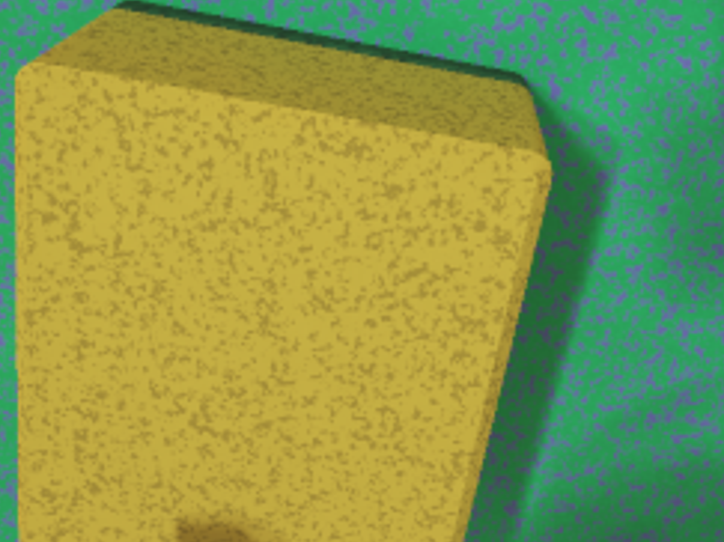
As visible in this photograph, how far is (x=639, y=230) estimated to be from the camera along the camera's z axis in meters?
0.160

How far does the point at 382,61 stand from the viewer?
0.467ft

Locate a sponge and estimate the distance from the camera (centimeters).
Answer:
[263,338], 12.8 centimeters

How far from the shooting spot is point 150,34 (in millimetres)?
135

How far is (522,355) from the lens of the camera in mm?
172

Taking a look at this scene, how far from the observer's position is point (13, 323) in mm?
177

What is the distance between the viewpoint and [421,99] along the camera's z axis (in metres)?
0.128

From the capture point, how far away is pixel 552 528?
0.189m
